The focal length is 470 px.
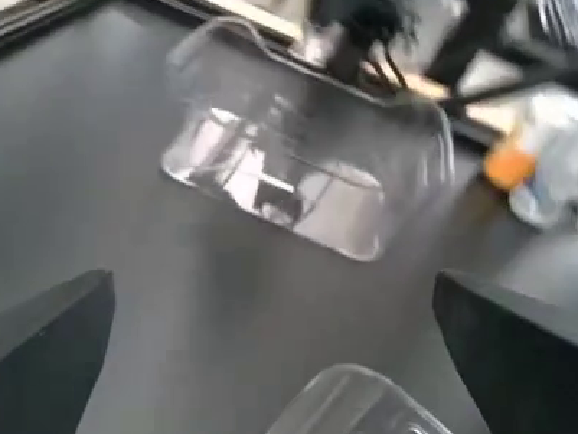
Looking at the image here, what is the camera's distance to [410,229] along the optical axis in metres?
0.493

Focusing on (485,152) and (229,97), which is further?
(485,152)

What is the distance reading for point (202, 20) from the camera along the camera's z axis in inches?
26.43

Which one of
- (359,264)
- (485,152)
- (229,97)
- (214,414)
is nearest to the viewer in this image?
(214,414)

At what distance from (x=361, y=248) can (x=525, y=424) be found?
35.7cm

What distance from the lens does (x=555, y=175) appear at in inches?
22.36

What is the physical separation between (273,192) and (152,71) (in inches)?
8.63

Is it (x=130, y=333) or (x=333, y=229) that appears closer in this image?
(x=130, y=333)

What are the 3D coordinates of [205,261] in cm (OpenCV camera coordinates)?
(-6.6, 3.5, 36.0)

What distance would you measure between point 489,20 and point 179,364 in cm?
106.4

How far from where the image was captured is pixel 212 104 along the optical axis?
0.520 meters

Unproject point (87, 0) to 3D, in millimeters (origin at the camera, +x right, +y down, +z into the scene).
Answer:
(-274, -294, 603)

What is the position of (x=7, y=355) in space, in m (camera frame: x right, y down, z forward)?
(-0.040, 0.020, 0.062)

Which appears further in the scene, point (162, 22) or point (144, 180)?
point (162, 22)

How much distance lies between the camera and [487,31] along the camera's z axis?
1.077 m

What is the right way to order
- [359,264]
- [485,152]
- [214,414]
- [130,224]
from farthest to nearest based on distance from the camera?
[485,152] > [359,264] > [130,224] > [214,414]

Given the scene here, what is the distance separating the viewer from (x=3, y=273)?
289 millimetres

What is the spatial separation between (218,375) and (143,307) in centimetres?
6.8

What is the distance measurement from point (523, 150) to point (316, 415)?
456mm

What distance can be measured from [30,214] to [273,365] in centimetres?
20.8

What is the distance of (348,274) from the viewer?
0.410m

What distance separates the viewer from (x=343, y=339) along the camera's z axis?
1.175ft

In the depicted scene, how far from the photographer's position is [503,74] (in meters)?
1.075
